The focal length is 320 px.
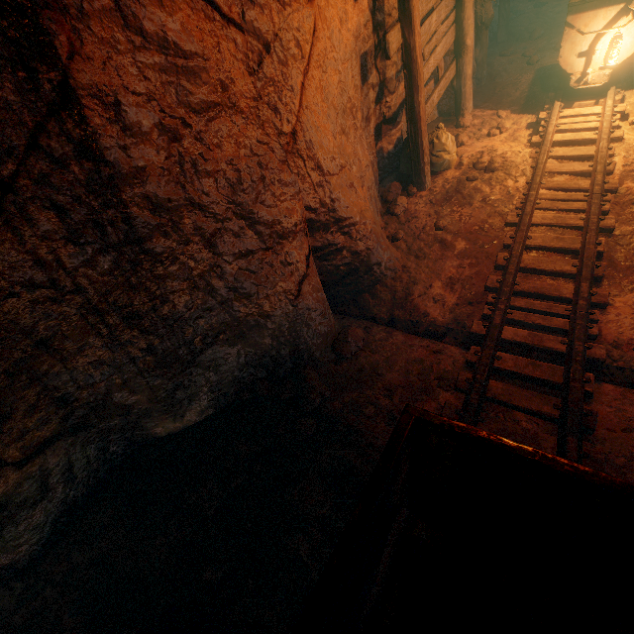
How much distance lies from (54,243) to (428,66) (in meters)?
5.77

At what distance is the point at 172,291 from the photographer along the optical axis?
2764 mm

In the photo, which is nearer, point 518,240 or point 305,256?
point 305,256

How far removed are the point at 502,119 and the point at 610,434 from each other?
6257 mm

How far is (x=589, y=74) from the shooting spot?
16.9 feet

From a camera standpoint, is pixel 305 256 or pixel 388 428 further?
pixel 305 256

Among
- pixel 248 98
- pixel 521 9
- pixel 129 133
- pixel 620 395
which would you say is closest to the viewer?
pixel 129 133

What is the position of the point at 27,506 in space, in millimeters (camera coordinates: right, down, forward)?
(-2110, 1382, 2309)

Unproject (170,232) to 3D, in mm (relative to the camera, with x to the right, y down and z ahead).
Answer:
(-1175, -681, 2549)

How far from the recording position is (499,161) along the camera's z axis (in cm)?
519

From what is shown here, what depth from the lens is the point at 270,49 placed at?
2697 millimetres

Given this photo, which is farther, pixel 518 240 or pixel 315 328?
pixel 518 240

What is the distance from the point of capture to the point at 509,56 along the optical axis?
297 inches

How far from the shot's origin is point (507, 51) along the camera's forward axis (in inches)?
299

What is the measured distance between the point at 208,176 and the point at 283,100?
106 cm

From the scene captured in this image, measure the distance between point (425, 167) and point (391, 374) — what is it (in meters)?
3.81

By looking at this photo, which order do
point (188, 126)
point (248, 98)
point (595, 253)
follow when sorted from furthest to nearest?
1. point (595, 253)
2. point (248, 98)
3. point (188, 126)

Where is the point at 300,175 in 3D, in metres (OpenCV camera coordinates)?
(-0.17, -1.48, 3.31)

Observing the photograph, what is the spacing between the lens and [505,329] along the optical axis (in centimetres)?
348

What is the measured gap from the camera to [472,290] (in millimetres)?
4105

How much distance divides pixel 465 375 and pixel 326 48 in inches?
145

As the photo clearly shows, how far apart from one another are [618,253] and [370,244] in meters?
2.97

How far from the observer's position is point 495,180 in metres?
5.05
